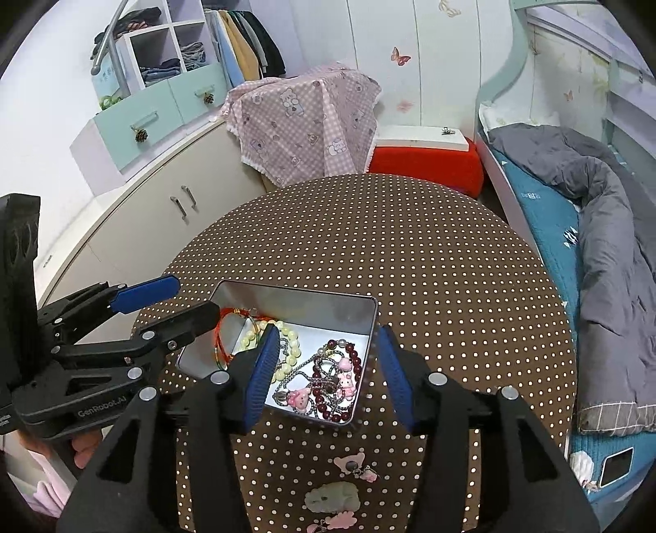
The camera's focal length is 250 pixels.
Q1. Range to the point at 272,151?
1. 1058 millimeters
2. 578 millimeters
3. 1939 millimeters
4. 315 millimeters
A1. 1. 1058 millimeters

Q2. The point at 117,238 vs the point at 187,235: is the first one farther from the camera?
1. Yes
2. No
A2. 2. No

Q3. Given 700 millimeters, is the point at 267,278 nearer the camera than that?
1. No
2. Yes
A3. 2. Yes

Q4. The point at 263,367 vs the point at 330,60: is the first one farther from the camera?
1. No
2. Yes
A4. 1. No

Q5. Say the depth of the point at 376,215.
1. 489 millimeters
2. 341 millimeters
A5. 2. 341 millimeters

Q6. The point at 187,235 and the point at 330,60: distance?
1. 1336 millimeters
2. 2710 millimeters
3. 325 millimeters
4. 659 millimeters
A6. 1. 1336 millimeters

